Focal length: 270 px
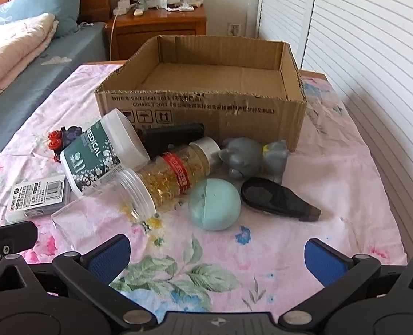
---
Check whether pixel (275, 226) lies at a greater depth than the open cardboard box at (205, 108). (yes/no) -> No
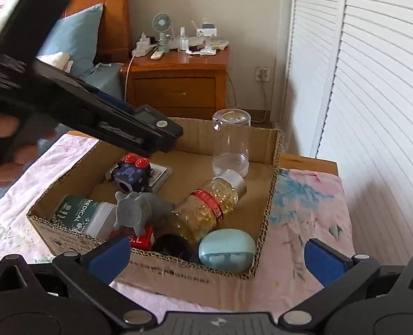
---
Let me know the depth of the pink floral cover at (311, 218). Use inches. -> 13.1 inches
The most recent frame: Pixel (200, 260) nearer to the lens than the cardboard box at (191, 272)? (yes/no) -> No
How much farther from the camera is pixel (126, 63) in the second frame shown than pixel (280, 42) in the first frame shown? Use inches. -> 28.4 inches
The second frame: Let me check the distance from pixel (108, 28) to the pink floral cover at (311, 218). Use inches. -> 52.1 inches
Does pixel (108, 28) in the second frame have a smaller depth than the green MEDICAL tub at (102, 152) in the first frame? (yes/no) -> No
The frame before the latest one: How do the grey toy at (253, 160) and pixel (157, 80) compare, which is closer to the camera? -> The grey toy at (253, 160)
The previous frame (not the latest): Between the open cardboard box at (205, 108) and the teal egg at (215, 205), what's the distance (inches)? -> 4.5 inches
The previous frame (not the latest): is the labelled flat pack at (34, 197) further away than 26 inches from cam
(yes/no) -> No
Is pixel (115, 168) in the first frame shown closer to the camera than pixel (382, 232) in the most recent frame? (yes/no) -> Yes
